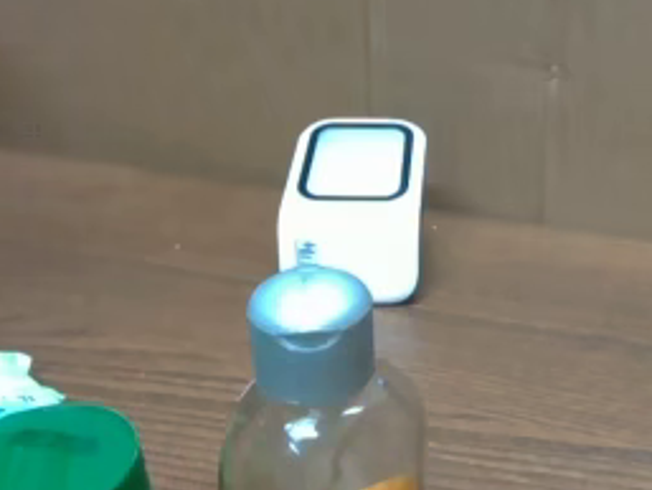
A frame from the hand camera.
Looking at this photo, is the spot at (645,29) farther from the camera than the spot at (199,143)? No.
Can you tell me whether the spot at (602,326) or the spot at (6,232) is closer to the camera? spot at (602,326)
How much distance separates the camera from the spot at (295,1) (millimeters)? 670
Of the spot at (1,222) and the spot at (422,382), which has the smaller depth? spot at (422,382)
